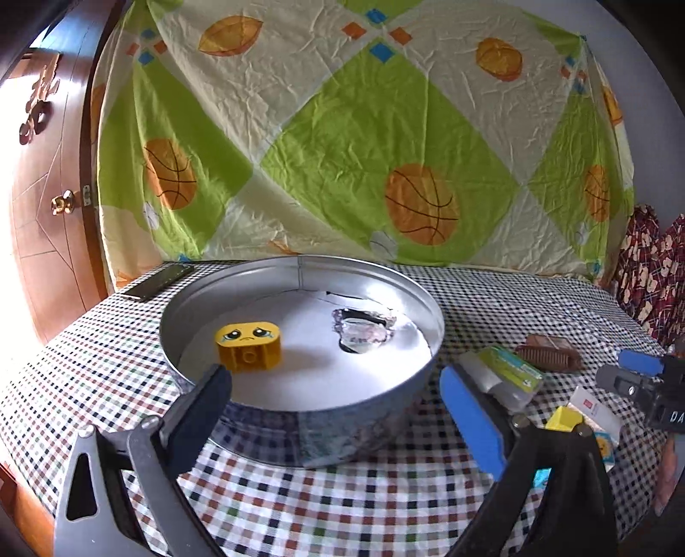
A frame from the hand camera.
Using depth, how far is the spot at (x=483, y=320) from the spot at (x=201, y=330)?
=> 38.0 centimetres.
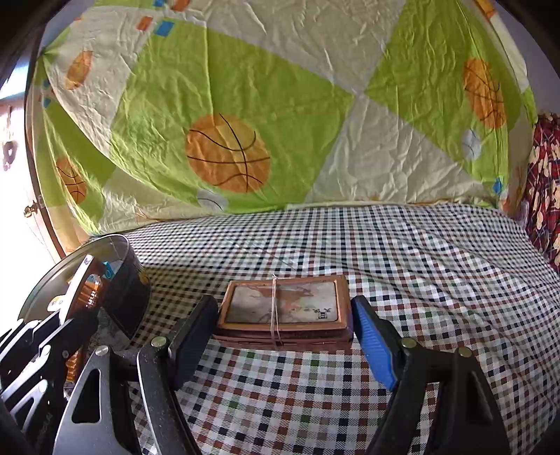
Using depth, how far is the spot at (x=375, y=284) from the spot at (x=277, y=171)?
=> 25.2 centimetres.
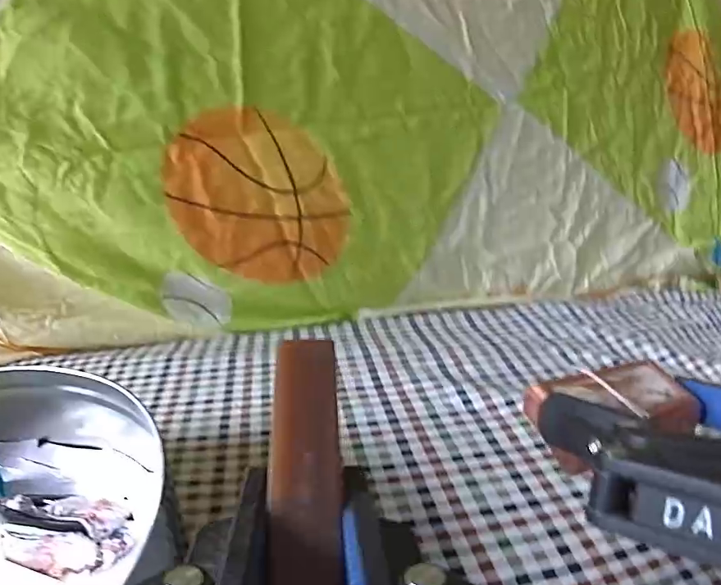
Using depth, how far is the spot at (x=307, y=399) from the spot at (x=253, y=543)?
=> 4.5 centimetres.
